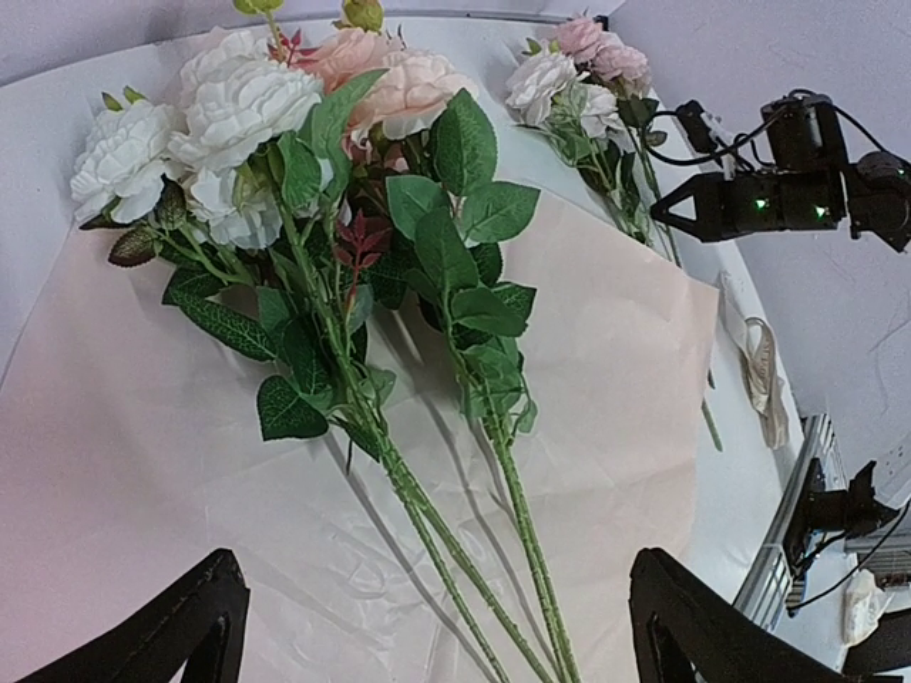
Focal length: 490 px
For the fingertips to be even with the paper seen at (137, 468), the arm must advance 3.6 inches.
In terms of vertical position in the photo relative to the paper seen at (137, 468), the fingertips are further down.
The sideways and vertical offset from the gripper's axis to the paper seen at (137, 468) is 5.9 inches to the left and 2.3 inches down.
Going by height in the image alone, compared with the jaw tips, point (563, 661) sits lower.
